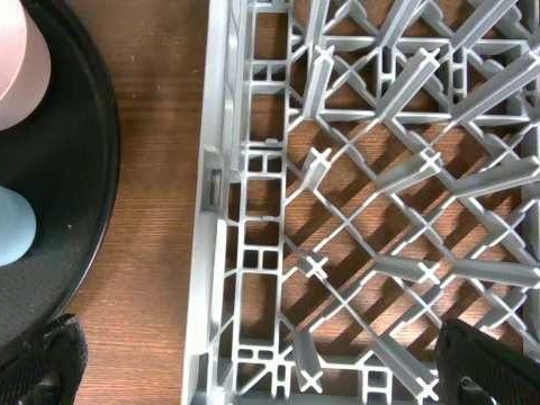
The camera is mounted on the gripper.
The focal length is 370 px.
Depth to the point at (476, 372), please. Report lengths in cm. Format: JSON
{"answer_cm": 8.0}
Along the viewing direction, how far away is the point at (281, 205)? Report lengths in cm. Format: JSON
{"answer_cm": 25.7}
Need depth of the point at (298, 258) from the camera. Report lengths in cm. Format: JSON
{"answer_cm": 26.2}
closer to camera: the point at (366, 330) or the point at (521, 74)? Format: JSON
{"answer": "point at (521, 74)"}
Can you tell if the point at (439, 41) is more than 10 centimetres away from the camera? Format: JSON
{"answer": true}
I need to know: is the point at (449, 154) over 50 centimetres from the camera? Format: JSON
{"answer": false}
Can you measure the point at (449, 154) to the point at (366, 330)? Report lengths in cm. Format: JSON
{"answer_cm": 14.1}
